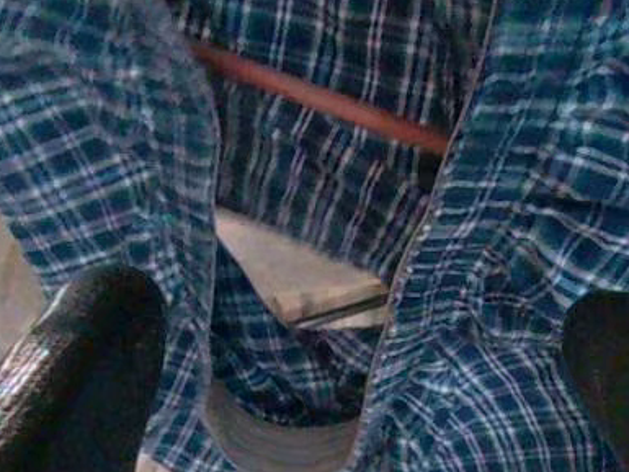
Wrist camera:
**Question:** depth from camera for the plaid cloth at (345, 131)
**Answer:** 22 cm.

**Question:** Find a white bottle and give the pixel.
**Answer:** Not found.

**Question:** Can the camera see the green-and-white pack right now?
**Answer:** No.

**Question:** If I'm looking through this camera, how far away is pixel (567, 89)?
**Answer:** 16 cm.

